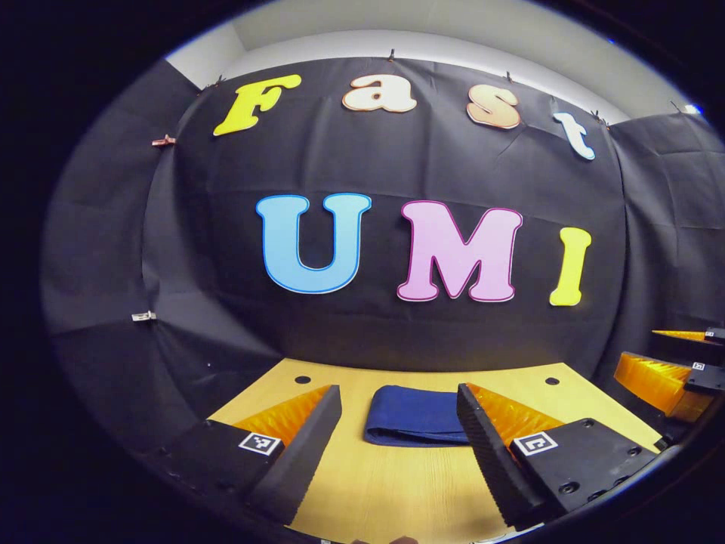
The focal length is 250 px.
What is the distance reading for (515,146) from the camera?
0.591 m

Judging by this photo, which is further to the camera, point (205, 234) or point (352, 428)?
point (205, 234)

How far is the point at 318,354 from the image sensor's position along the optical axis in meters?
0.803

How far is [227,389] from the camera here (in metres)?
0.728

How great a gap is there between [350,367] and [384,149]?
83.8cm

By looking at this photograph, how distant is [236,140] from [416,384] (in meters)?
1.170

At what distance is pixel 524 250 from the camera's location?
0.628 metres

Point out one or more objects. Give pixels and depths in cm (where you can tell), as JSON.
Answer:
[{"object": "table", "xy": [402, 490]}, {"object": "jeans", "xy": [413, 416], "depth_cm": 50.2}]

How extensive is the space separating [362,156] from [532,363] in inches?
40.06

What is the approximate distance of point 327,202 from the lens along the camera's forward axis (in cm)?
67.5

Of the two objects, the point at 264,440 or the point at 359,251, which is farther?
the point at 359,251

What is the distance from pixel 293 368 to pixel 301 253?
1.594ft

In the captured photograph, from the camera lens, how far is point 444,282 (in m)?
0.674

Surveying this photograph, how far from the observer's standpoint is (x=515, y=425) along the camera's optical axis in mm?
74

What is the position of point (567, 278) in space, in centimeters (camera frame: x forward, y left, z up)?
(61.4, -70.3, -2.1)

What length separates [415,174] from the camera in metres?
0.641

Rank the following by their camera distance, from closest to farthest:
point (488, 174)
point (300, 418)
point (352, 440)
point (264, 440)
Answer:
point (264, 440) < point (300, 418) < point (352, 440) < point (488, 174)

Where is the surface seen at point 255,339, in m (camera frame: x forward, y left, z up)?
(0.823, 0.414, -0.282)
